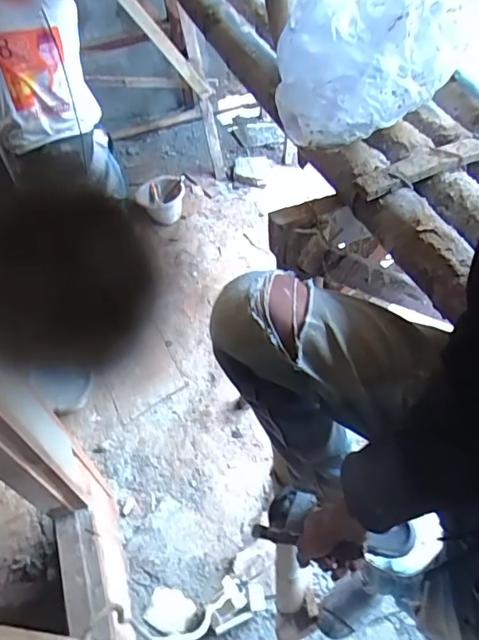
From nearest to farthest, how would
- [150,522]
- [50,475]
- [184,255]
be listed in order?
[50,475] → [150,522] → [184,255]

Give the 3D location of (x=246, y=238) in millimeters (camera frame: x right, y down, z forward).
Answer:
(37, -415, 2629)

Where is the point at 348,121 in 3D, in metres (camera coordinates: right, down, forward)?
(0.118, -0.212, 0.553)

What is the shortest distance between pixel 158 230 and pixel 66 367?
2.758 feet

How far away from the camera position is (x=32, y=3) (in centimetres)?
156.1

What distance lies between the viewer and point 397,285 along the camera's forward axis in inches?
26.63

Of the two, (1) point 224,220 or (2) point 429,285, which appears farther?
(1) point 224,220

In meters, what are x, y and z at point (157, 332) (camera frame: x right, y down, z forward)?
(-0.365, 0.057, 2.301)

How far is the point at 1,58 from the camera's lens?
1494mm

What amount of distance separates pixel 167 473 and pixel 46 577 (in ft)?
1.730

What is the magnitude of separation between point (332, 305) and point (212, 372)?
1.709 metres

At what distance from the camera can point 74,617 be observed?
1.226m

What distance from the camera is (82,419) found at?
2.088 meters

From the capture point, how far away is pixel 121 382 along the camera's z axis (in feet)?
7.169

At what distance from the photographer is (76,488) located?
1345 mm

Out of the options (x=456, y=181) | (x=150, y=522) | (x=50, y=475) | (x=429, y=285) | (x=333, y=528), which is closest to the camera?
(x=429, y=285)

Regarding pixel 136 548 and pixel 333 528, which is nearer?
pixel 333 528

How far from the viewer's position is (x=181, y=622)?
5.283 ft

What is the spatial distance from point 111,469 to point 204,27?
1604mm

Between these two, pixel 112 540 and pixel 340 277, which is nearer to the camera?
pixel 340 277

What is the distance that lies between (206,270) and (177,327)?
13.32 inches

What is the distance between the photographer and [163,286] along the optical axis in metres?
2.461

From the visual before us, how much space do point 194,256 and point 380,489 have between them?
6.895 ft
